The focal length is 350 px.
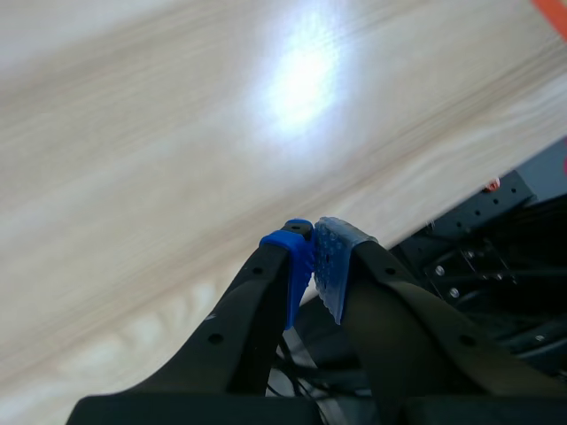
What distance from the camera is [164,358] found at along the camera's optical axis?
0.179 meters

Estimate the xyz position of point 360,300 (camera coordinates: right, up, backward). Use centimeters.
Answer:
(1.9, -2.0, -8.8)

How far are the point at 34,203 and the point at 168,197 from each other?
0.242 feet

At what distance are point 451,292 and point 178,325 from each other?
1.093 ft

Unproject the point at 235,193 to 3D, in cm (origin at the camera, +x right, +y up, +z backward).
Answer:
(-2.9, 1.5, -20.0)

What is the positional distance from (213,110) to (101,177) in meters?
0.076

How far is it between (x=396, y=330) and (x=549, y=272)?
388mm

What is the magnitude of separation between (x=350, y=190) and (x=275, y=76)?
0.282 feet

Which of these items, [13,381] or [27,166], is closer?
[13,381]

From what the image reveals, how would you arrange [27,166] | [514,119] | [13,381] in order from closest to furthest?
[13,381]
[27,166]
[514,119]

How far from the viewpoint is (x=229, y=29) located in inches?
8.75

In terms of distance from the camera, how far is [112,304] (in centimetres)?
18.3

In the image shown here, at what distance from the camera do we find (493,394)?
2.02 inches

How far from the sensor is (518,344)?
0.354 metres

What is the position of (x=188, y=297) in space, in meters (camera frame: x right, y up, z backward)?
(-0.052, -0.041, -0.186)

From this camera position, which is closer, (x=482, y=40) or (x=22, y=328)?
(x=22, y=328)

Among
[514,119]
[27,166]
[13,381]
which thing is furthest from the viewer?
[514,119]

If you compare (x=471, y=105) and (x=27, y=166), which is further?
(x=471, y=105)

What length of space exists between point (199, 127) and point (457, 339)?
0.183 meters

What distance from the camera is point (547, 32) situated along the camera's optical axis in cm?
23.5

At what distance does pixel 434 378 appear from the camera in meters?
0.064

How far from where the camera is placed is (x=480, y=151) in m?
0.214

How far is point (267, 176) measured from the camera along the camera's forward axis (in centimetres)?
20.3
